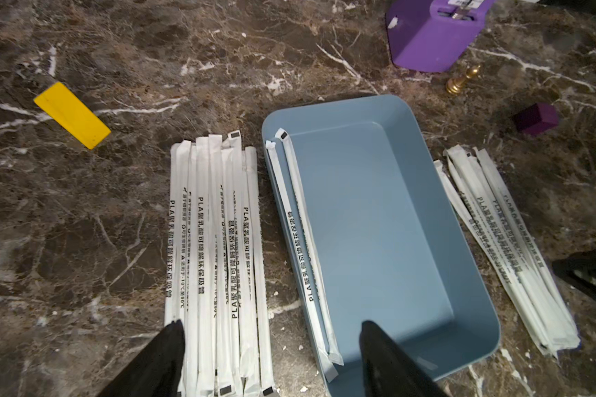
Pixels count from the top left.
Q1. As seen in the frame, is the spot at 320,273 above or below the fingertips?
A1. In the frame, the spot at 320,273 is above the fingertips.

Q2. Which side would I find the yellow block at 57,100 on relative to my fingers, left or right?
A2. For the yellow block at 57,100, it's left.

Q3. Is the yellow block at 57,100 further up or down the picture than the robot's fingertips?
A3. In the picture, the yellow block at 57,100 appears further up.

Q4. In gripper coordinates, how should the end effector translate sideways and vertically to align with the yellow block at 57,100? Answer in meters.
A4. The gripper should go 0.204 m left and 0.067 m up.

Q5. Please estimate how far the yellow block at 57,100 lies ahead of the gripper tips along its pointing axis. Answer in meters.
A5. I'd say 0.180 m.

